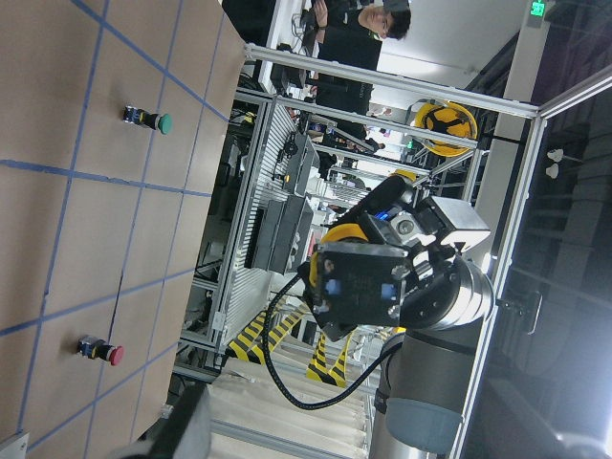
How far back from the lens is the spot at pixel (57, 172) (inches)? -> about 25.2 inches
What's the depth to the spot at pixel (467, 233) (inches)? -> about 13.9 inches
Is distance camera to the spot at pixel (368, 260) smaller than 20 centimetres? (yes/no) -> no
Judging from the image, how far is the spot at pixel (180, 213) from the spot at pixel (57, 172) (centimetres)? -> about 45.3 centimetres
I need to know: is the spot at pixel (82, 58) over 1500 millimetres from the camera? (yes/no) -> no
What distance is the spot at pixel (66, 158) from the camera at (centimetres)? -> about 65.0 centimetres
